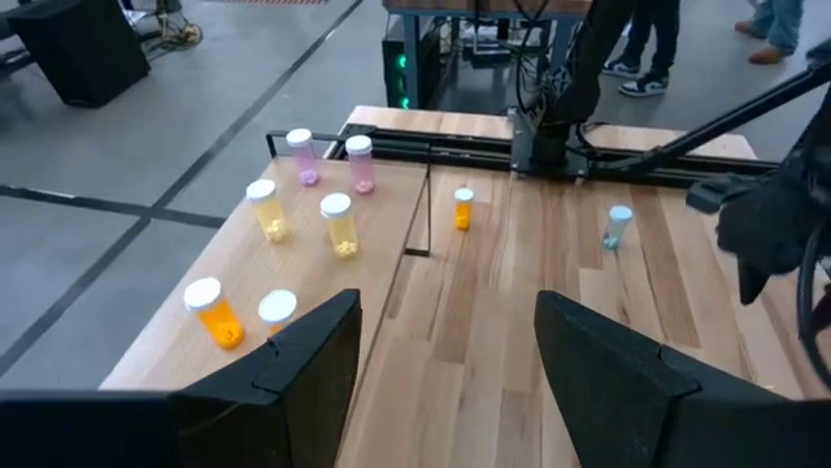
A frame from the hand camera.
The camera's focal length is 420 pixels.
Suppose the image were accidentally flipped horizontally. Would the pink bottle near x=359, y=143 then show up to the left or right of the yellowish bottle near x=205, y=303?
left
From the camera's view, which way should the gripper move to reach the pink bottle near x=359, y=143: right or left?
left
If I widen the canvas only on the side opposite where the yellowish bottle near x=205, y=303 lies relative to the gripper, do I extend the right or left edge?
right
